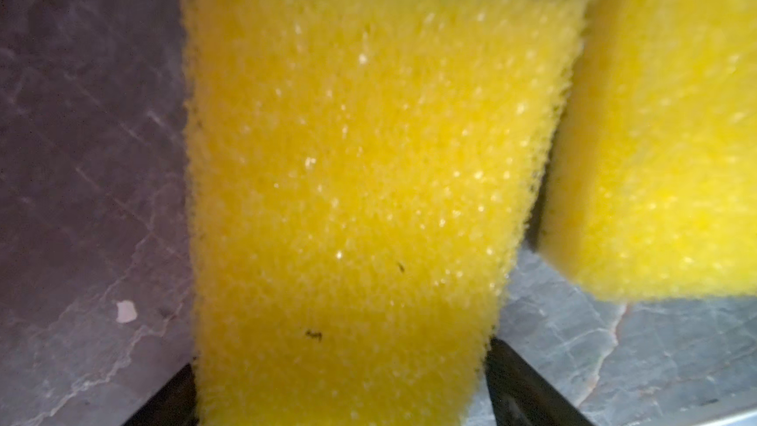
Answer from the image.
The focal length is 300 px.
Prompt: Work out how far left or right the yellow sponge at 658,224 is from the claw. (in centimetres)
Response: 6.4 cm to the right

